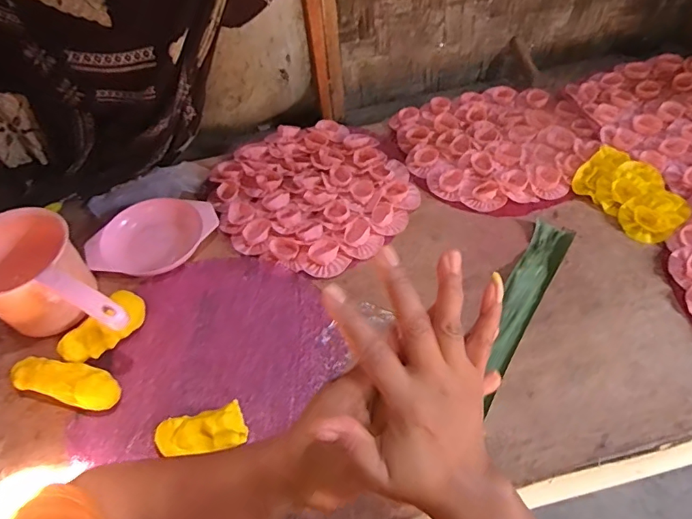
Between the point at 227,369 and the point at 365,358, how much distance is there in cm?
39.8

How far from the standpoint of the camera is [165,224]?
0.769m

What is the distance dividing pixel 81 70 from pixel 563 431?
0.825 meters

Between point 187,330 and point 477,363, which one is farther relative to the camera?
point 187,330

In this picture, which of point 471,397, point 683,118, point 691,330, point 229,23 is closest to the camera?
point 471,397

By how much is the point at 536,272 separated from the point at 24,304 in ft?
2.171

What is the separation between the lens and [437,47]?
1025 millimetres

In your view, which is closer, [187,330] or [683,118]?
[187,330]

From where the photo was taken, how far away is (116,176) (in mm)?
816

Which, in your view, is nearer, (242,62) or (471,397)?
(471,397)

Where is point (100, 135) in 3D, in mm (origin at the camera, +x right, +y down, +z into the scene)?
(-403, -203, 808)

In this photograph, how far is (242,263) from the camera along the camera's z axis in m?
0.731

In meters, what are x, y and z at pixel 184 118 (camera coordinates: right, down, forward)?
(-0.270, -0.235, 0.818)

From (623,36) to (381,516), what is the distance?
1159 millimetres

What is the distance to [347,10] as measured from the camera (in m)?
0.924

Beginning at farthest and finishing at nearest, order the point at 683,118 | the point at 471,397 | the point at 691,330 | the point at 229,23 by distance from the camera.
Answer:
the point at 683,118 > the point at 229,23 > the point at 691,330 > the point at 471,397

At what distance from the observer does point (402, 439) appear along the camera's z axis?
10.98 inches

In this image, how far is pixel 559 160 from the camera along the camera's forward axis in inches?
31.35

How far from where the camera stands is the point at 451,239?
73.7 centimetres

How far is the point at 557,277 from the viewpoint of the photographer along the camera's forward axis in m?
0.673

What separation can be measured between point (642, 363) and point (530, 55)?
753mm

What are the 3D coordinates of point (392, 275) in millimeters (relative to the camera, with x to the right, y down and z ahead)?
(27, 9, 283)

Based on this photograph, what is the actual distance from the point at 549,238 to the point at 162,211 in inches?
23.35
